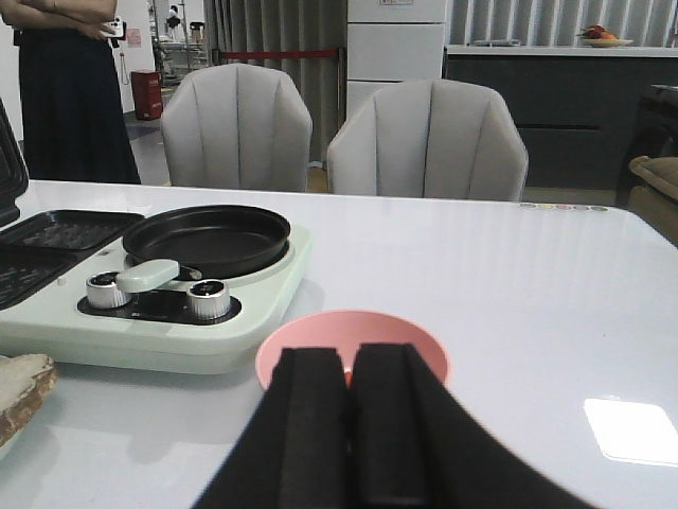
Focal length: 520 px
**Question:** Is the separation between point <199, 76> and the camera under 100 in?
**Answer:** Yes.

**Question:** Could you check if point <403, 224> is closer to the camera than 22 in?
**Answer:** No.

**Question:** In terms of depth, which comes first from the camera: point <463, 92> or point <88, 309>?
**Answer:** Point <88, 309>.

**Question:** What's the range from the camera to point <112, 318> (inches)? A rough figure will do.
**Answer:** 16 in.

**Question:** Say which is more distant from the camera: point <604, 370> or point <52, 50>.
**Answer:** Point <52, 50>.

